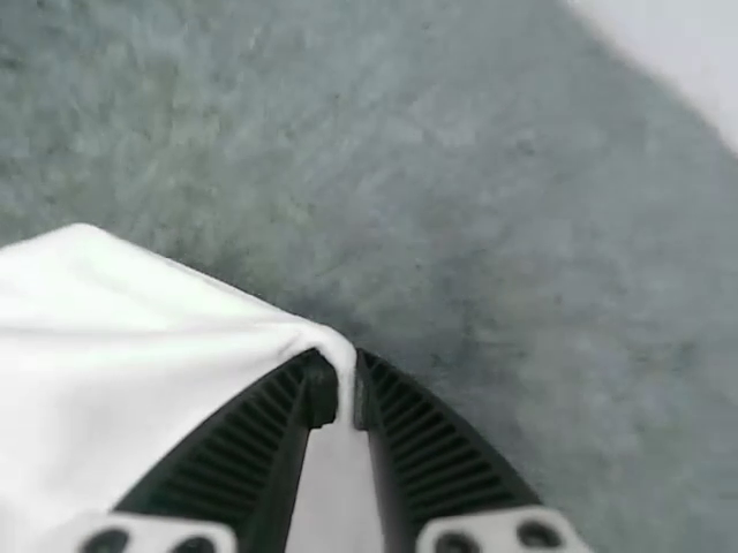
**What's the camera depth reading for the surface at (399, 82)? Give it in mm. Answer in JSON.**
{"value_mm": 207}

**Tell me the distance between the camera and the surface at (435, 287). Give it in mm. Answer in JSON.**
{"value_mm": 189}

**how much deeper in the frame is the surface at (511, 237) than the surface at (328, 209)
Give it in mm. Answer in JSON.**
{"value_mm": 29}

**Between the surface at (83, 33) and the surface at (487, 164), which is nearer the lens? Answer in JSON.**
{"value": "surface at (83, 33)"}

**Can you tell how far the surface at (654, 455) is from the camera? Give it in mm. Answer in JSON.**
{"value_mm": 208}

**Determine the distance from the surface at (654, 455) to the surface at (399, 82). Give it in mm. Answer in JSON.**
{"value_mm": 180}

